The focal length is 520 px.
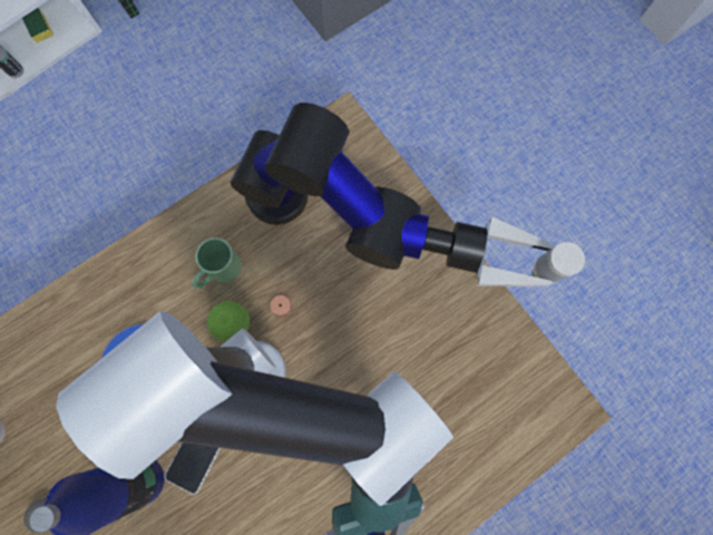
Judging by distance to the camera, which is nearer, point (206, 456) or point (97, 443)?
point (97, 443)

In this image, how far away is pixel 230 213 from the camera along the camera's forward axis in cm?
109.3

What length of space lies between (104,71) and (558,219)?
1.733 metres

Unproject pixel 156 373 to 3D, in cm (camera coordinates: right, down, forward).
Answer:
(-14.1, 7.5, 37.0)

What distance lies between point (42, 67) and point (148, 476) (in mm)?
1704

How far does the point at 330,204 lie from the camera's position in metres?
0.835

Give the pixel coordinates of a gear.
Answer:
[277,307]

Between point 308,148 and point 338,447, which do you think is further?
point 308,148

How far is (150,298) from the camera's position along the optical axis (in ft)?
3.448

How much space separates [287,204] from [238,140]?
0.922 meters

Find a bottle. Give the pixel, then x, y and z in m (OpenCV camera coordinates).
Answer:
(559, 262), at (0.313, -0.008, 0.805)

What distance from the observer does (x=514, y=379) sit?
1008 mm

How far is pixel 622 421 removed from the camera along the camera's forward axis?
1.636m

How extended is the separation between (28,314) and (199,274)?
1.225ft

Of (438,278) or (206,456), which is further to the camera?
(438,278)

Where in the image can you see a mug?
(216,260)

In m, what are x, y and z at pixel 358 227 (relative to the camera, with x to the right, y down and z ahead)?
(0.003, -0.064, 0.849)

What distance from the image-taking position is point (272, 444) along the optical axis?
43.0 centimetres

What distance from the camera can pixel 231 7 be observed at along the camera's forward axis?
200.8cm

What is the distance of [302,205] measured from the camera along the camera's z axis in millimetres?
1063
